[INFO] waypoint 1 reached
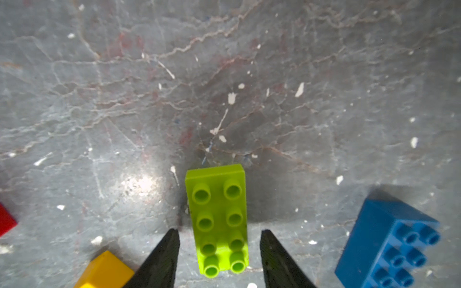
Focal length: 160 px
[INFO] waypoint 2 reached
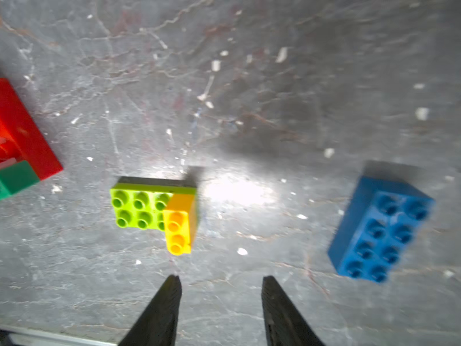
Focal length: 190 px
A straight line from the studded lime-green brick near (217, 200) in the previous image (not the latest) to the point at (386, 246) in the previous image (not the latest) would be 109 millimeters long.
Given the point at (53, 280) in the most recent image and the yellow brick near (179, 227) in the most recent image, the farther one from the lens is the point at (53, 280) in the most recent image.
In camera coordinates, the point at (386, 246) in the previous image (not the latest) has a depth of 99 millimeters.
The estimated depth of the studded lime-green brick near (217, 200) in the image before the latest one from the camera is 82 millimeters.
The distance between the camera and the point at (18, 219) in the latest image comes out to 170 millimeters.
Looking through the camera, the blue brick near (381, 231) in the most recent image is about 121 millimeters away.
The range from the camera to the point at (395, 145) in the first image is 101 millimeters.
